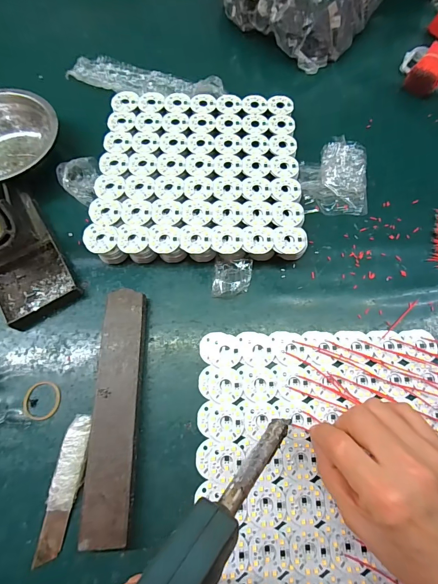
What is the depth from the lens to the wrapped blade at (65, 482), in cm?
25.7
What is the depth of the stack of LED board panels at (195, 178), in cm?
36.7
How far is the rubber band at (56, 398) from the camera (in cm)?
28.8
